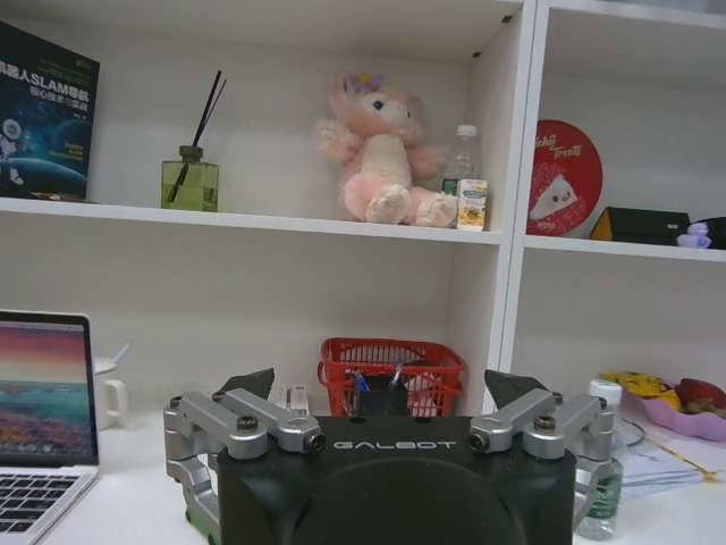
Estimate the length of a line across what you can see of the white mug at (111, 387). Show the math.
Actual size ≈ 10.5 cm
Opposite edges: (111, 359), (111, 426)
Apparent size = 426 - 359 = 67 px
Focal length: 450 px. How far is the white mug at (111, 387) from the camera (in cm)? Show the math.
Distance = focal length · actual size / apparent size = 450 · 10.5 / 67 = 70.5 cm
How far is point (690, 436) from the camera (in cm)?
81.0
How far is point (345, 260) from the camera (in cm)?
88.8
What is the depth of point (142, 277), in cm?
86.5
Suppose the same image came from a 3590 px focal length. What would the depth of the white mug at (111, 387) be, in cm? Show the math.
Distance = focal length · actual size / apparent size = 3590 · 10.5 / 67 = 562.6 cm
